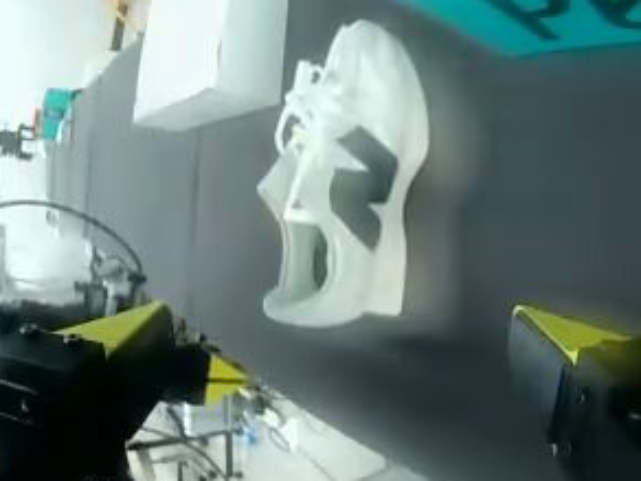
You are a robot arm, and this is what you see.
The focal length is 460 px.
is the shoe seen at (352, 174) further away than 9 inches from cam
yes

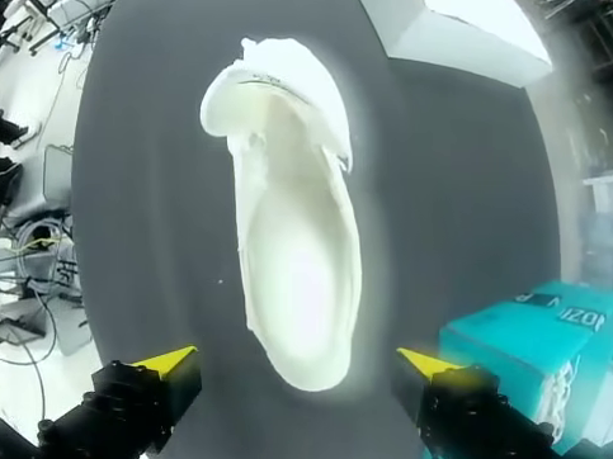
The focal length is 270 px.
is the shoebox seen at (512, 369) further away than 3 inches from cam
yes

